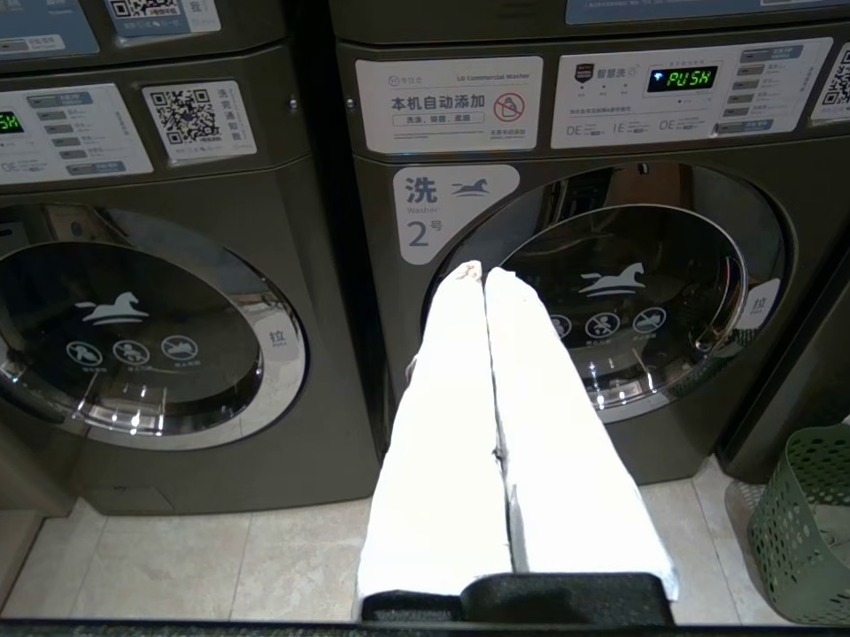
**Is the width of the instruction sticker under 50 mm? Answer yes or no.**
no

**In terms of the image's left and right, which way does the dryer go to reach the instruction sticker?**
left

